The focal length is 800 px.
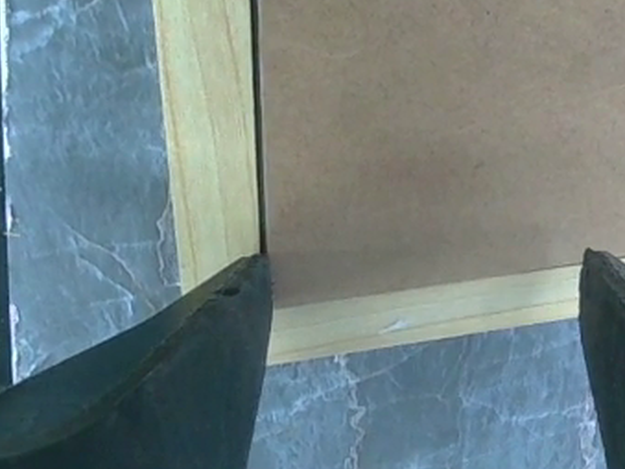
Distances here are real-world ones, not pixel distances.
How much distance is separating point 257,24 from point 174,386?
0.235 ft

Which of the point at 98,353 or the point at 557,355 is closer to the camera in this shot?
the point at 98,353

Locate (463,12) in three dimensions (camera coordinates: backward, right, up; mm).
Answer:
(-148, 29, 43)

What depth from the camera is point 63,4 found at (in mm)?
138

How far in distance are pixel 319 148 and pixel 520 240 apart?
0.054 meters

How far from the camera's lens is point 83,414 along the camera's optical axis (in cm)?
8.0

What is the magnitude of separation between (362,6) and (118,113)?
0.048 m

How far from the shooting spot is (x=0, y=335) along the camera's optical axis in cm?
18.8

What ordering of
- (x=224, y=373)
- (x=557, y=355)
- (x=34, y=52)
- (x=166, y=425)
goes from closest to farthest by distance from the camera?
1. (x=166, y=425)
2. (x=224, y=373)
3. (x=34, y=52)
4. (x=557, y=355)

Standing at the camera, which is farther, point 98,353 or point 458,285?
point 458,285

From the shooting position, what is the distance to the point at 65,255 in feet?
0.537

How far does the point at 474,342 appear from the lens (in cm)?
19.9

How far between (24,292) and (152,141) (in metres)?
0.040

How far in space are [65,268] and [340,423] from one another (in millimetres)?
78

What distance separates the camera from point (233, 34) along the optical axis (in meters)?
0.144

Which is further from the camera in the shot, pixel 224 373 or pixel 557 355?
pixel 557 355

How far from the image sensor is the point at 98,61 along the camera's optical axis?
0.144 metres

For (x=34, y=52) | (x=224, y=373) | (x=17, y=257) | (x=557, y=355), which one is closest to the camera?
(x=224, y=373)

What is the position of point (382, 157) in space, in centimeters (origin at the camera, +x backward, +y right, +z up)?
(-16.1, 1.5, 1.6)

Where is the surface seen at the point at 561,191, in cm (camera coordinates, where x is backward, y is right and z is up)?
(-17.3, 5.6, 1.0)

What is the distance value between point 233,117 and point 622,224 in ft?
0.312

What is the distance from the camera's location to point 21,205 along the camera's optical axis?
6.15 inches

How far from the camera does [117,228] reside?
16.3 cm
